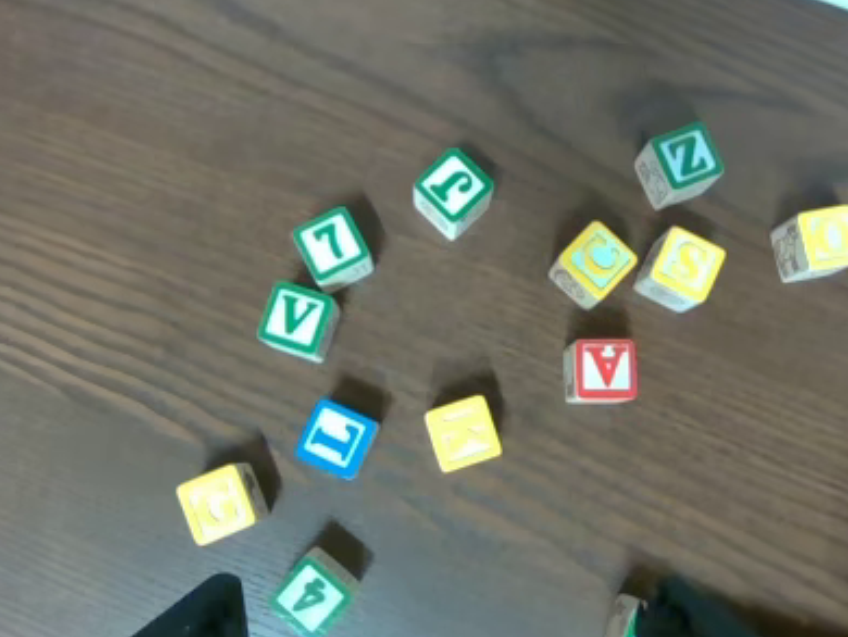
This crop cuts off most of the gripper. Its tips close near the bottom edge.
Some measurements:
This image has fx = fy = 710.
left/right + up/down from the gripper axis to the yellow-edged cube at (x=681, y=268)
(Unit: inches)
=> right by 4.7 inches, down by 1.5 inches
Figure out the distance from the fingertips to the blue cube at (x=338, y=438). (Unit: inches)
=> approx. 9.7 inches
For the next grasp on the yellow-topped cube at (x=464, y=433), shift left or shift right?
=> right
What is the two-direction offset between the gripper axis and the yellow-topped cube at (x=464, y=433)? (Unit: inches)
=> right by 0.5 inches, down by 4.2 inches
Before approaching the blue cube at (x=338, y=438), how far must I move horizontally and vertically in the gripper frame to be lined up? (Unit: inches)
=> left by 1.9 inches, down by 4.2 inches
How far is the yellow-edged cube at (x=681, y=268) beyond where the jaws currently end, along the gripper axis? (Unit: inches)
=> approx. 10.4 inches
